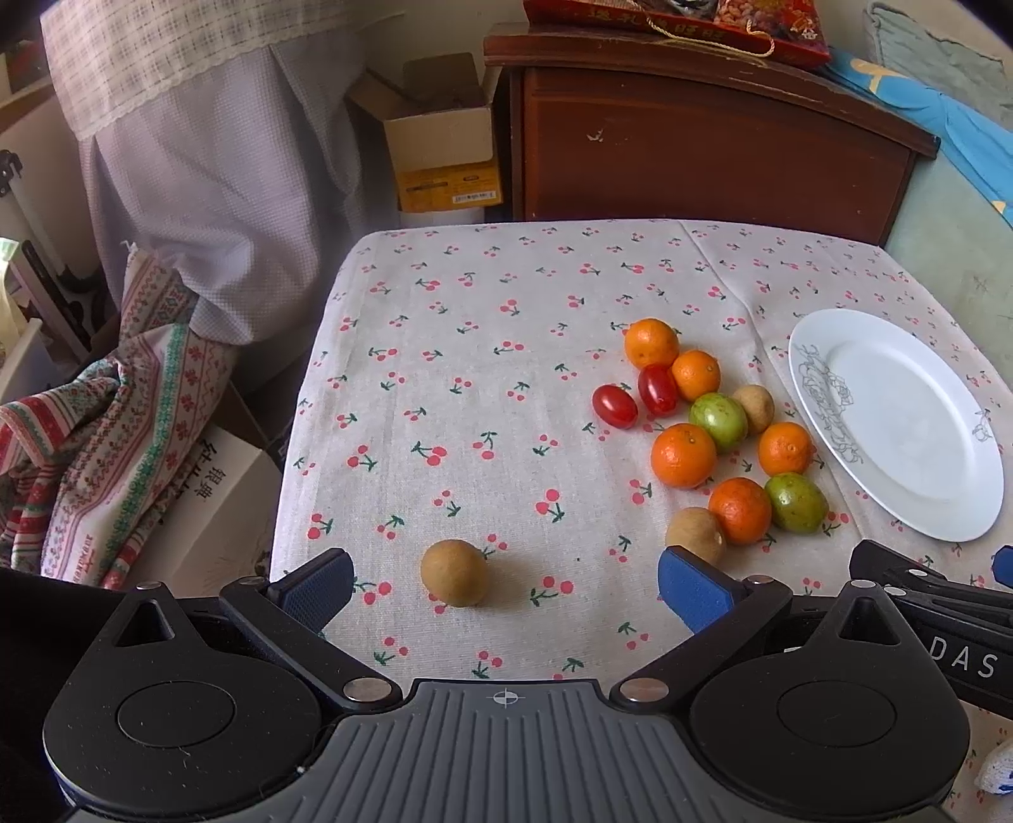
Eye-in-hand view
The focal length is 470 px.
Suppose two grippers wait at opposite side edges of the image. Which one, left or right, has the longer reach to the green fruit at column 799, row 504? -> left
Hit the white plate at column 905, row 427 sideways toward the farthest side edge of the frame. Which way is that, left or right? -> left
